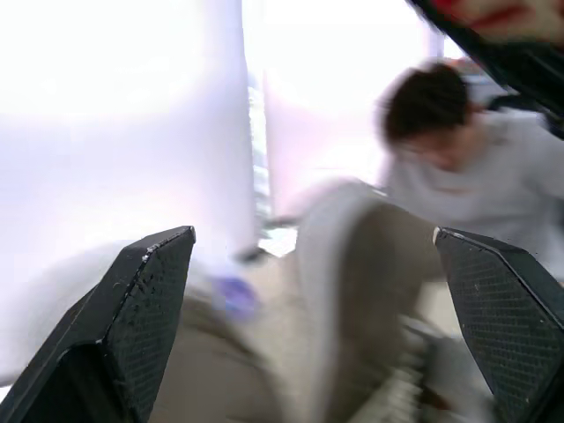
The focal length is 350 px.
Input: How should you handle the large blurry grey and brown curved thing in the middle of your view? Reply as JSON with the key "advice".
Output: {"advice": "Do not grasp it yet; hold still and get a sharper view to find out what it is, and move slowly because someone is close by."}
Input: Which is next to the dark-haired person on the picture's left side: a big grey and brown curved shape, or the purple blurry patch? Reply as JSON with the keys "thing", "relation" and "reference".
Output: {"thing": "big grey and brown curved shape", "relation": "next to", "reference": "dark-haired person"}
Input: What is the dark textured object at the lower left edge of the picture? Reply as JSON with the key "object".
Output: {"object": "one of your own gripper fingers"}
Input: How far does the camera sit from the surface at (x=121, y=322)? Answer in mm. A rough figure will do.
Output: 63
